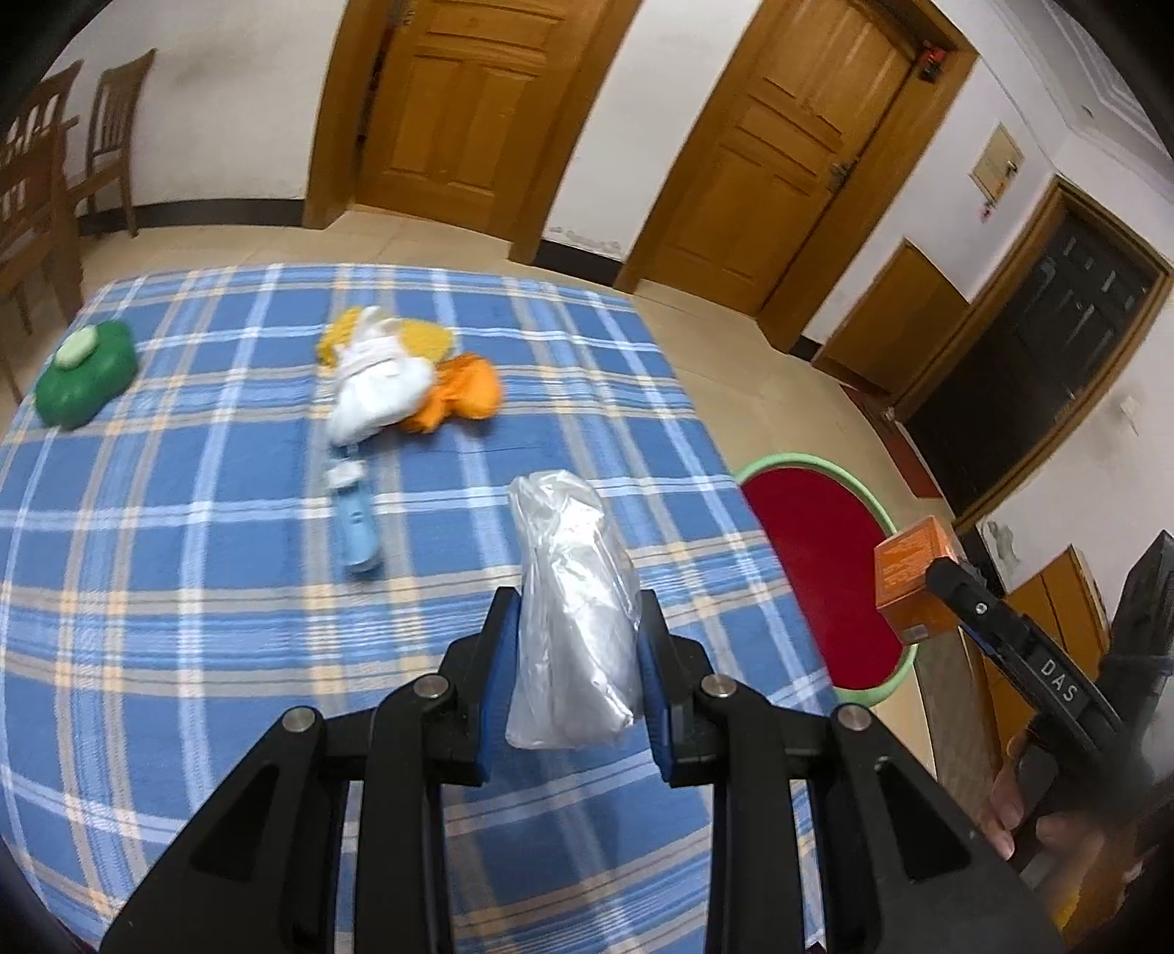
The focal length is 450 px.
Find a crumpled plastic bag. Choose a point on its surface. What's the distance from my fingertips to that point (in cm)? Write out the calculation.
Where the fingertips would meet: at (580, 603), depth ~ 13.1 cm
Crumpled plastic bag: at (569, 602), depth ~ 10.2 cm
Ahead = object depth - fingertip depth = 10.2 - 13.1 = -2.9 cm
Right of the fingertips ~ -0.3 cm
Down from the fingertips ~ -0.8 cm
Straight-line distance = sqrt(ahead**2 + right**2 + down**2) = sqrt((-2.9)**2 + (-0.3)**2 + (-0.8)**2) = 3.0 cm
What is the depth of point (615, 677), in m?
0.094
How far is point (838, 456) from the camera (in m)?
1.625
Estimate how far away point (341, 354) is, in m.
0.227
